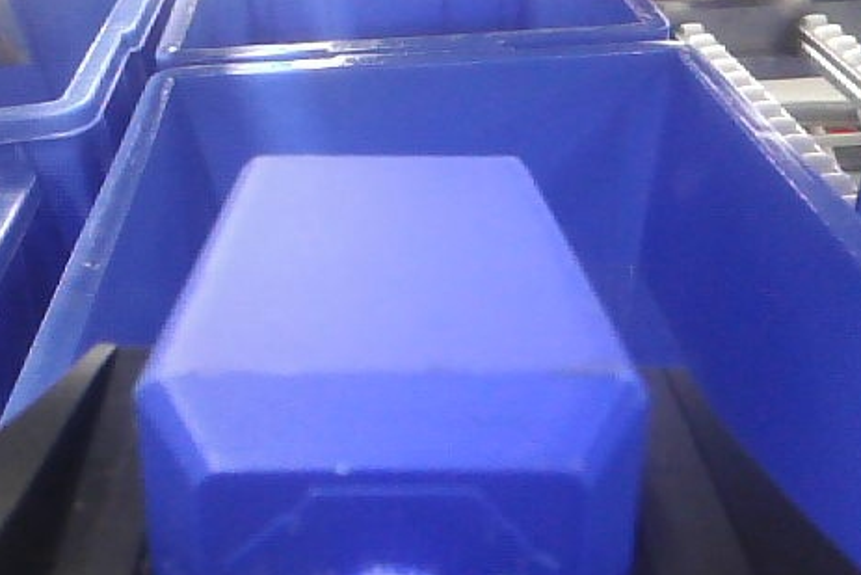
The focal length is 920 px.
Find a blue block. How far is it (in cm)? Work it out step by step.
Position in the image: (389, 384)
Edges: (144, 433), (642, 433)
Size in pixels = 642 - 144 = 498 px
Physical size ≈ 4.0 cm
Depth = focal length · physical size / size in pixels = 920 · 4.0 / 498 = 7.4 cm
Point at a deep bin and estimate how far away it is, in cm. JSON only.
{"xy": [731, 272], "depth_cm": 51.0}
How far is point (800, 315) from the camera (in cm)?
43.6
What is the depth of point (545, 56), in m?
0.59
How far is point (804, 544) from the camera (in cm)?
7.9
